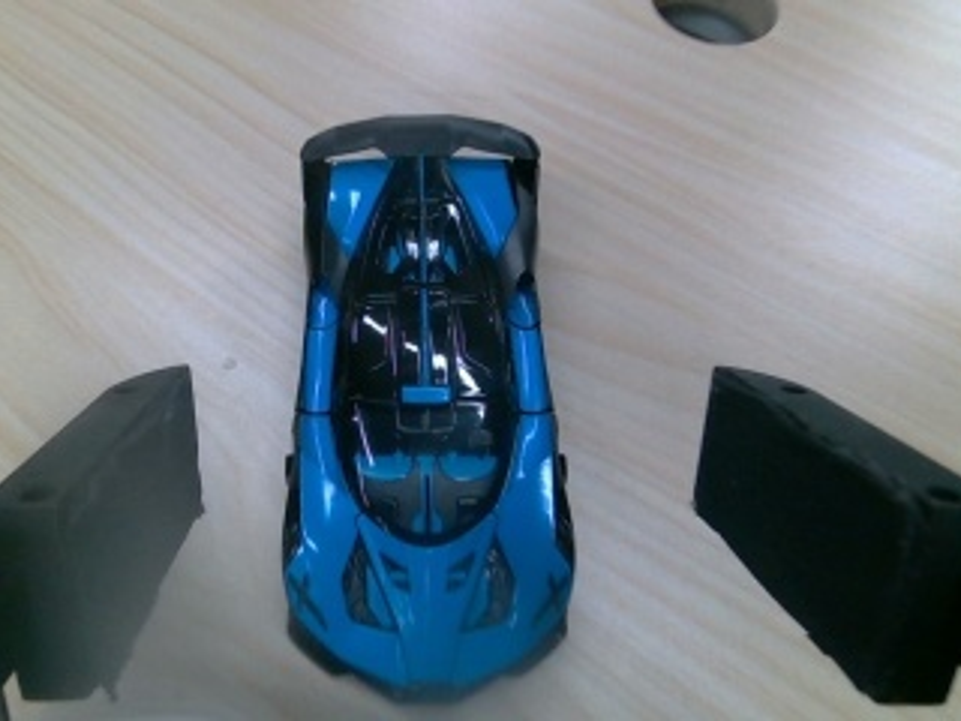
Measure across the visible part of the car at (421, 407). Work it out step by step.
True size ≈ 6.2 cm
Edge pixels: (298, 407), (551, 407)
Apparent size = 551 − 298 = 253 px
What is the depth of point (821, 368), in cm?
19.0
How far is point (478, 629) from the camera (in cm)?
14.2
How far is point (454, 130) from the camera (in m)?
0.179
